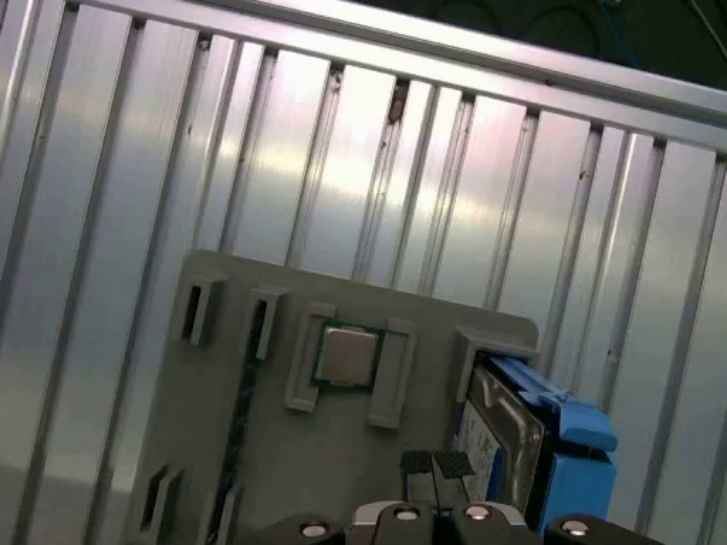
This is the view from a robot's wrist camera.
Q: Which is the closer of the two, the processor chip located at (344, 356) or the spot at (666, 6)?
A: processor chip located at (344, 356)
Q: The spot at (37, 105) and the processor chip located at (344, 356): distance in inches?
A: 9.1
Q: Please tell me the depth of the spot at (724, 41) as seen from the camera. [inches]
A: 44.7
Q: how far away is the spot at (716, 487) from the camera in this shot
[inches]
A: 13.0
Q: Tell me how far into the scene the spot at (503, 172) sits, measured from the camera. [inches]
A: 12.9
